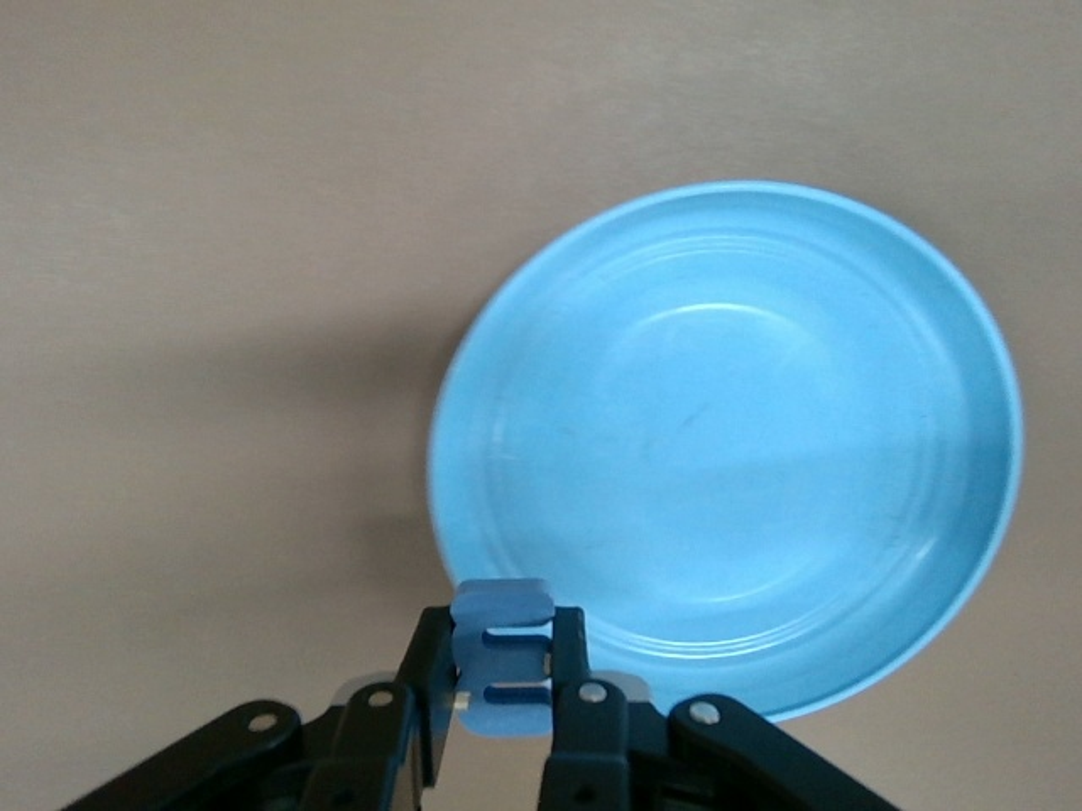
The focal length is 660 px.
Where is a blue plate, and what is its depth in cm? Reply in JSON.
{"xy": [731, 418], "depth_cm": 22.9}
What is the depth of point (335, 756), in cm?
9.7
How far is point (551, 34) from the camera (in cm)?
20.3
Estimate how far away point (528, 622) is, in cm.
14.6
